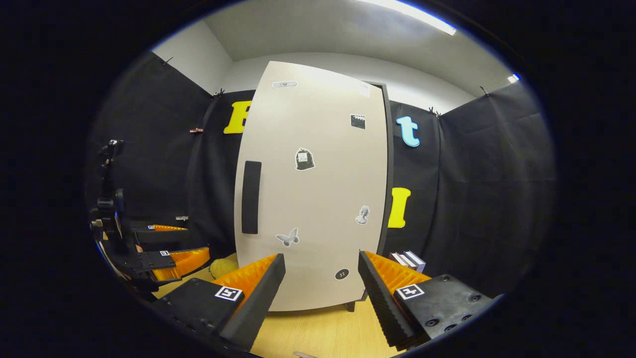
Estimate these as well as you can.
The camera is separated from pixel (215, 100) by 78 cm.
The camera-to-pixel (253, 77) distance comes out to 85 cm.
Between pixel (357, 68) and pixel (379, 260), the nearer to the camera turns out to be pixel (379, 260).
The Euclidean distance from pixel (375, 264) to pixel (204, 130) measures 107 cm.
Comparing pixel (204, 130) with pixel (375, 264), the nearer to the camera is pixel (375, 264).
